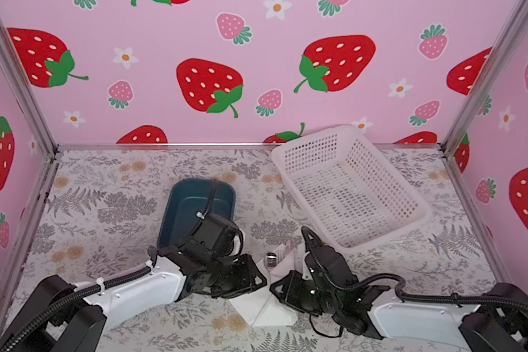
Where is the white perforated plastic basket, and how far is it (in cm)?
(352, 197), 112.3 cm
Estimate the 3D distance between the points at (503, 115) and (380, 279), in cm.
62.9
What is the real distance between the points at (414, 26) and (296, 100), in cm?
33.6
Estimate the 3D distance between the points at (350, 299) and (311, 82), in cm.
62.0
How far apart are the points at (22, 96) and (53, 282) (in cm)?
77.3
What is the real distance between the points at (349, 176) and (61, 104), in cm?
82.3
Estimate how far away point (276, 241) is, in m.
1.037
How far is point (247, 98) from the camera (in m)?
1.161
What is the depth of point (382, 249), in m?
1.020
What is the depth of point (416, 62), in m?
1.071
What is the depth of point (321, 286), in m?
0.738
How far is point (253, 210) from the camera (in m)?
1.102
